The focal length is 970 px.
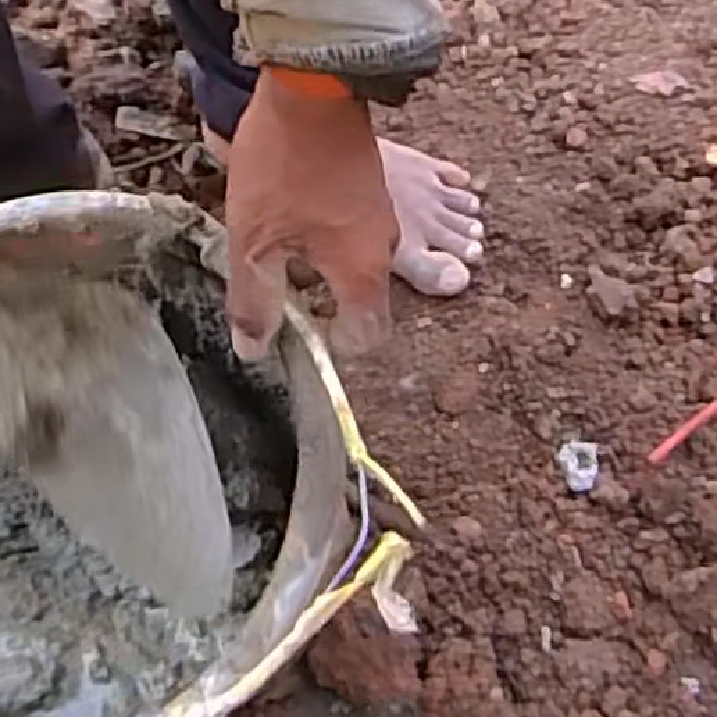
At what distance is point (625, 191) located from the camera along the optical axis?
717mm

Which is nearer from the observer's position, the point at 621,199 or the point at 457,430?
the point at 457,430

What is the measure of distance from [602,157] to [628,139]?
0.026 meters

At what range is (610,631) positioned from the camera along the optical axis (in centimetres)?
58.3

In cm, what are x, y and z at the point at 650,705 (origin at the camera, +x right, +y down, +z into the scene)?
(17.2, 20.3, 56.2)

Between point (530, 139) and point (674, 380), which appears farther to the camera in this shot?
point (530, 139)

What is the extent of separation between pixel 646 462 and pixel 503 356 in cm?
12.0

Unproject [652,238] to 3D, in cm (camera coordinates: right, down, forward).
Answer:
(22.1, -9.0, 70.3)

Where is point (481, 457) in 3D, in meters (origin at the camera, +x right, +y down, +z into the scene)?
(0.082, 0.065, 0.639)

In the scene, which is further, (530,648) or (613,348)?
(613,348)

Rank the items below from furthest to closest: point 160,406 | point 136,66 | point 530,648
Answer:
1. point 136,66
2. point 530,648
3. point 160,406

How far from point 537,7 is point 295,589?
59.8cm

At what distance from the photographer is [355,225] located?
40.8cm

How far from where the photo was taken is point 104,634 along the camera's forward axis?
1.603ft

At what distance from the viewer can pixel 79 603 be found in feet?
1.671

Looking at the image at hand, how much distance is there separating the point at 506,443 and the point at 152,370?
31.0 cm

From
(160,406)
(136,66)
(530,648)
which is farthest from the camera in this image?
(136,66)

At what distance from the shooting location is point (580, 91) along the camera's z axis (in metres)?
0.764

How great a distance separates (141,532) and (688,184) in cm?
48.9

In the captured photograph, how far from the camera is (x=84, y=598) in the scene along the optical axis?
0.520 m

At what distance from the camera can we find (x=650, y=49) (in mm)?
775

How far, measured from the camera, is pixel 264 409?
1.773ft

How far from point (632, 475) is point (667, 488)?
0.024 metres
